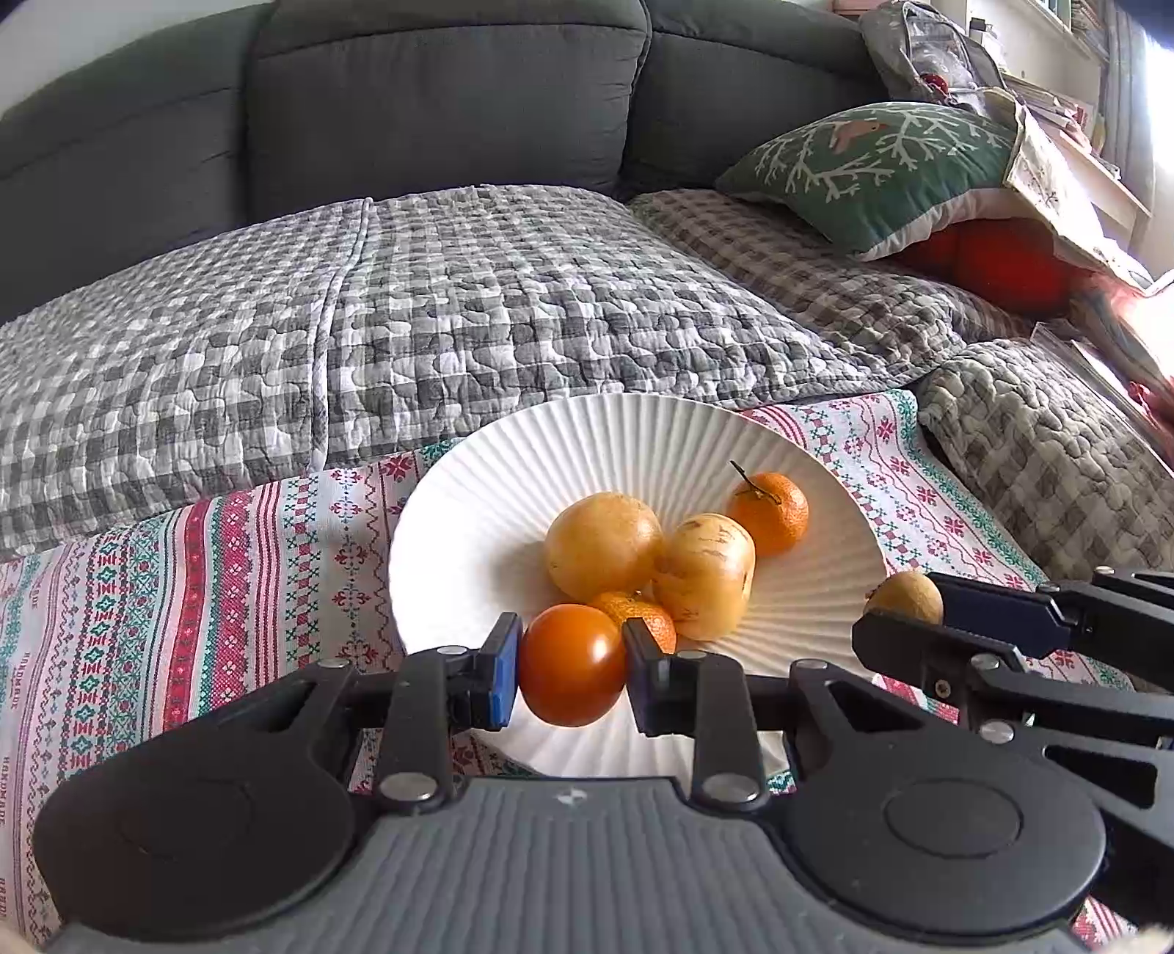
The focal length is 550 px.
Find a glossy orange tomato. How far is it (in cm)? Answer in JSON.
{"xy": [572, 664], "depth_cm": 12.7}
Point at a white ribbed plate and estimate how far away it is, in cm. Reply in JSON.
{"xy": [467, 544], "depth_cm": 23.8}
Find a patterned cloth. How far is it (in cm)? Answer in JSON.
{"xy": [128, 630], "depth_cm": 21.5}
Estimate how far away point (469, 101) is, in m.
0.59
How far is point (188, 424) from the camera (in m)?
0.27
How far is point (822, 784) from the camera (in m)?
0.06
